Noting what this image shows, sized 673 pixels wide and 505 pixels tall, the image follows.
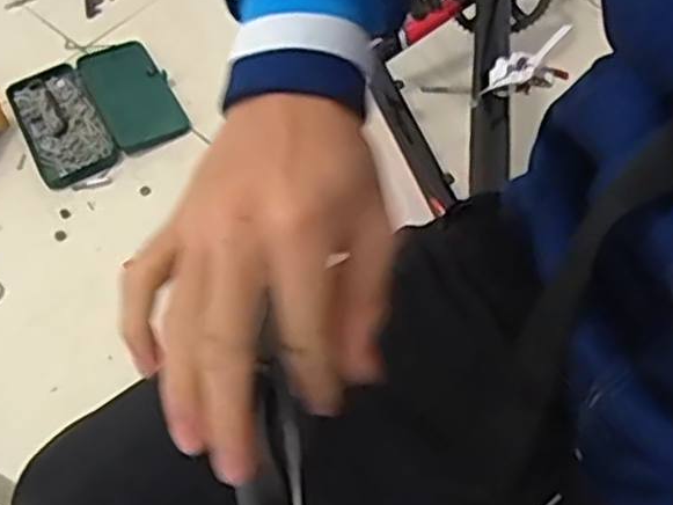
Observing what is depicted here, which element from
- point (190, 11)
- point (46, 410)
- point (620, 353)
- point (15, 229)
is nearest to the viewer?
point (620, 353)

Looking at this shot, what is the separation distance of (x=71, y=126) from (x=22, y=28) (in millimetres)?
298

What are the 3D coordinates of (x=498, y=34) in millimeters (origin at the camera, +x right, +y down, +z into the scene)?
(241, -325, 1213)

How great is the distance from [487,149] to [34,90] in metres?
0.754

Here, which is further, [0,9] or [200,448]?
[0,9]

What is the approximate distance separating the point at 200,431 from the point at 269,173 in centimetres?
9.9

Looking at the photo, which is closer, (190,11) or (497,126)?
(497,126)

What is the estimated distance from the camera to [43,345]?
1.104 metres

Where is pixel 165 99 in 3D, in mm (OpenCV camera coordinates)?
(-279, -250, 1313)

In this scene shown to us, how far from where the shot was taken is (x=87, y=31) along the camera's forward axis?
1.445 meters

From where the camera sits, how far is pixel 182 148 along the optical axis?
50.11 inches

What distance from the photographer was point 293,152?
12.10 inches

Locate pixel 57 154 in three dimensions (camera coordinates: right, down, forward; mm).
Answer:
(-439, -154, 1265)

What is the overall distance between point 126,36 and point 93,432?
105.1 centimetres

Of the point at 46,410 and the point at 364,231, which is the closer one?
the point at 364,231

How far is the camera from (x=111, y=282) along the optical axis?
3.745 feet

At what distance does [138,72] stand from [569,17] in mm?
722

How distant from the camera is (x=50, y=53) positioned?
4.632 ft

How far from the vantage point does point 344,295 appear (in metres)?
0.306

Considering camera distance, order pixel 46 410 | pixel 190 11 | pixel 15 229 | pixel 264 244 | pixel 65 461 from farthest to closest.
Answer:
pixel 190 11 → pixel 15 229 → pixel 46 410 → pixel 65 461 → pixel 264 244

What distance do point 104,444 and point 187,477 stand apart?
0.185 ft

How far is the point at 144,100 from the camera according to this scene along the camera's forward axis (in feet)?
4.317

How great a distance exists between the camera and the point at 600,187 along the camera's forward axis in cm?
40.3
